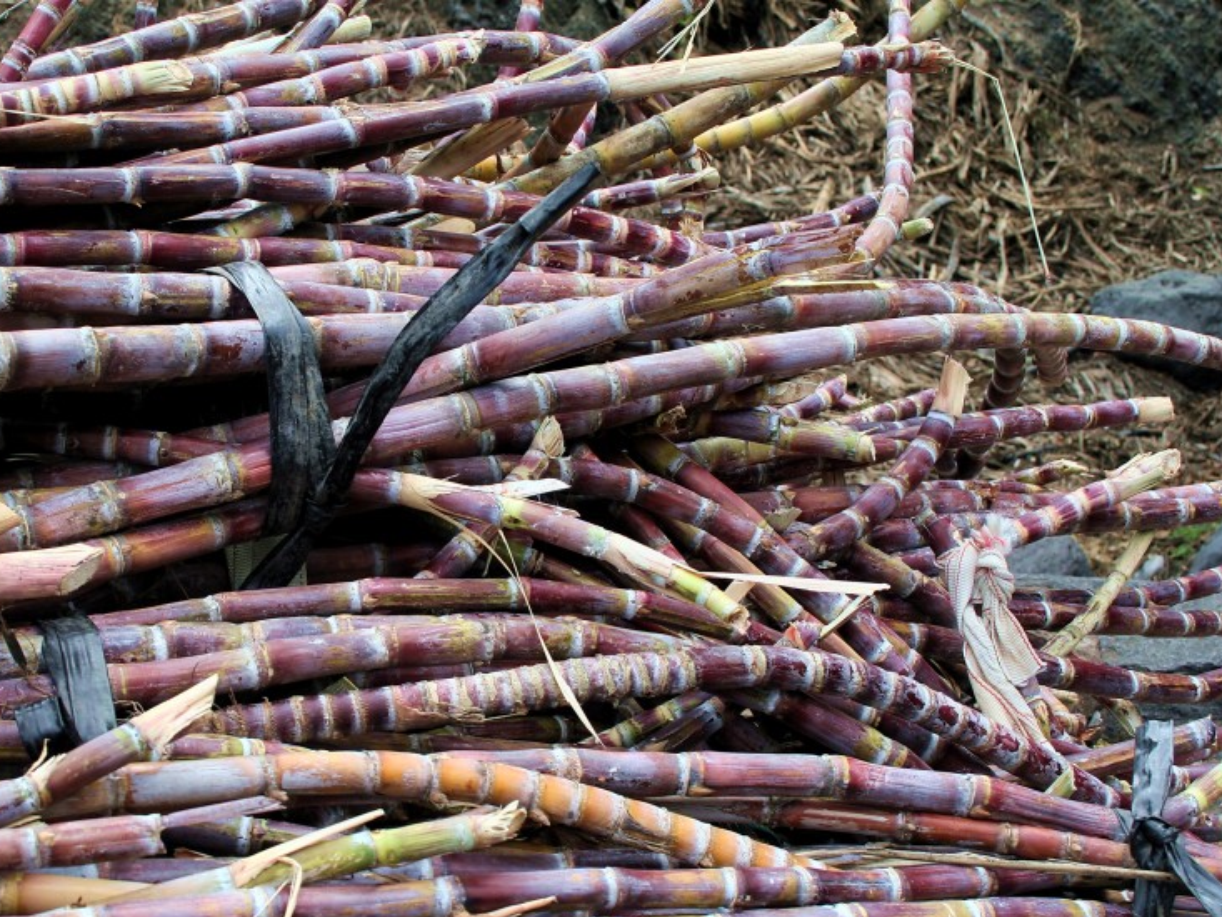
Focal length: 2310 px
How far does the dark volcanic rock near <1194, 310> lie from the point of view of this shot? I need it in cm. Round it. 259cm
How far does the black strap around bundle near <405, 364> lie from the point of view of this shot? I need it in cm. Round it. 141cm
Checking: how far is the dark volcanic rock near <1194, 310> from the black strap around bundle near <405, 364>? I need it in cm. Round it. 147cm
